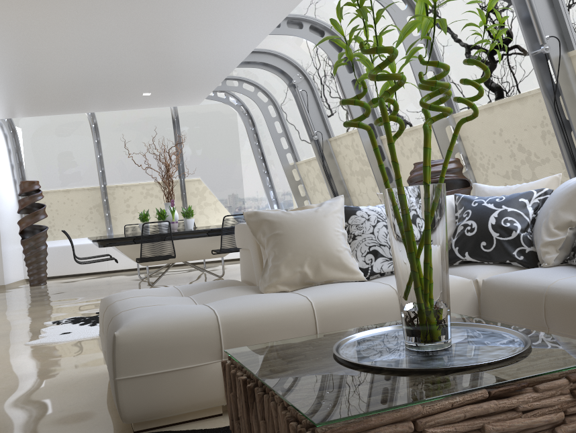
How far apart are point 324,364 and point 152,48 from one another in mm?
5808

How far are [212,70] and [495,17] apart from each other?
411 cm

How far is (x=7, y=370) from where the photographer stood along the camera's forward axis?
404cm

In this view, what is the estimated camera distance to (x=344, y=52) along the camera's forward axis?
6.85 ft

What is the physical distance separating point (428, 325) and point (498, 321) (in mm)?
1289

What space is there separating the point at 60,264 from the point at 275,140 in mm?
4888

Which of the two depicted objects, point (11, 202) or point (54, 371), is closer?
point (54, 371)

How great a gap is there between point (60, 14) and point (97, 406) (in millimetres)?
3923

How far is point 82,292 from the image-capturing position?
340 inches

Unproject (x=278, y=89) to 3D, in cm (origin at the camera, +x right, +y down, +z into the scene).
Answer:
(-16, -213, 991)

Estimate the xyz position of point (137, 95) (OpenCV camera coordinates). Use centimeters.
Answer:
(-233, -189, 924)

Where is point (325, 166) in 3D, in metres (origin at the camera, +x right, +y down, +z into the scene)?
(0.58, -0.76, 9.01)

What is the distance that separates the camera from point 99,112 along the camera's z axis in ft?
37.0

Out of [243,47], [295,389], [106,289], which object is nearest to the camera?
[295,389]

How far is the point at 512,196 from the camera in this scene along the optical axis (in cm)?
348

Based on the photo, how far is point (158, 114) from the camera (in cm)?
1150

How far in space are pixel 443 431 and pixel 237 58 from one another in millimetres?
6746

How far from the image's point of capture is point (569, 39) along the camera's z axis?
456 cm

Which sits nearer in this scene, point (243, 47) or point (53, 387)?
point (53, 387)

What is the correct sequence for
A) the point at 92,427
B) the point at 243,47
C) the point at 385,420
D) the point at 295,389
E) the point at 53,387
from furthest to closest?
the point at 243,47 > the point at 53,387 > the point at 92,427 > the point at 295,389 > the point at 385,420

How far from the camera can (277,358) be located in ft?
6.37

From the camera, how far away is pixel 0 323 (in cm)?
623

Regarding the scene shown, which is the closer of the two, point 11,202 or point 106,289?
point 106,289
